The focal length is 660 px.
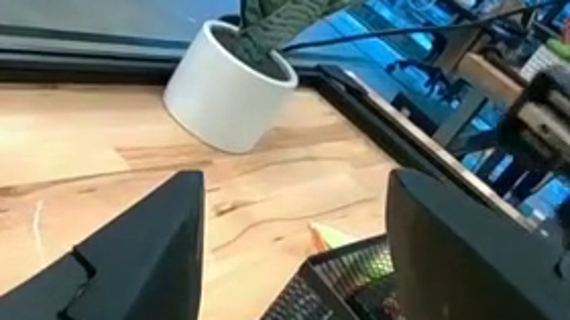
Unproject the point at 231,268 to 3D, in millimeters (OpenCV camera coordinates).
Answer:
(-36, 68, 433)

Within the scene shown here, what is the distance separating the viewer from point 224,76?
0.53 meters

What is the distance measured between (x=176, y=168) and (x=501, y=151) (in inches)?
9.02

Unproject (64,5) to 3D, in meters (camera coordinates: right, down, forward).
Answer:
(-0.996, -0.694, 2.850)

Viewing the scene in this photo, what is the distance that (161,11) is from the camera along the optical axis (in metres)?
3.56

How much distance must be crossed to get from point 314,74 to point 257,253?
42.0 cm

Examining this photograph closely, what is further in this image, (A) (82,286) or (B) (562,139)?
(B) (562,139)

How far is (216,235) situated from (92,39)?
249.3 cm

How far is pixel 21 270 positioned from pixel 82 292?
28.6cm

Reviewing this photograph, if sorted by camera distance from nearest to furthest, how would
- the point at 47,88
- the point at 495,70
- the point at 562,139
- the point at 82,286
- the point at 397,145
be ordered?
1. the point at 82,286
2. the point at 562,139
3. the point at 47,88
4. the point at 397,145
5. the point at 495,70

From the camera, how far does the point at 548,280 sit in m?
0.07

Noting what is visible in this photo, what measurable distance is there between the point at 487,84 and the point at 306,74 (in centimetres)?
148.5

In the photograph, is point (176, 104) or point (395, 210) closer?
point (395, 210)

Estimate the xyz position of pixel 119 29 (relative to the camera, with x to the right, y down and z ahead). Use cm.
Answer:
(-78.0, -61.0, 300.1)

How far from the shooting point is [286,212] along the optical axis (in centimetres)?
54.1

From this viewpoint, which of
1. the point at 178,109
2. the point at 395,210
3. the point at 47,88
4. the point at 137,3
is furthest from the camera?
the point at 137,3

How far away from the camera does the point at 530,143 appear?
36.9 cm

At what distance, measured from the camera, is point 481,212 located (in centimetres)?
9.1

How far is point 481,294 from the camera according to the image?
7.7 cm

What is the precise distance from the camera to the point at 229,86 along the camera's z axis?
0.53 meters

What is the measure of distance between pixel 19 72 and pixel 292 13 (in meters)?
0.21

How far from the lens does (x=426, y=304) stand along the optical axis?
0.305 feet

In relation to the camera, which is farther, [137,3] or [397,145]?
[137,3]
